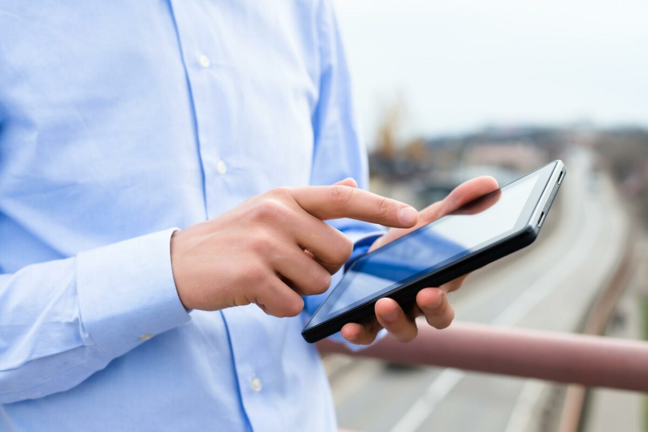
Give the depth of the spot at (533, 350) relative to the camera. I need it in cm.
58.2 cm
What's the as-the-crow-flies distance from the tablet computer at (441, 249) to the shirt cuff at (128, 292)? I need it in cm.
20.2 cm
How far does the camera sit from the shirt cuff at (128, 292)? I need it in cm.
39.5 cm
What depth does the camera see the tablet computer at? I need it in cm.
41.4 cm
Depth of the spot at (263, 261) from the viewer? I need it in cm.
37.6 cm
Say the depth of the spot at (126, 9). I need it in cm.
43.9 cm
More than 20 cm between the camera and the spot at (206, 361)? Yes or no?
yes
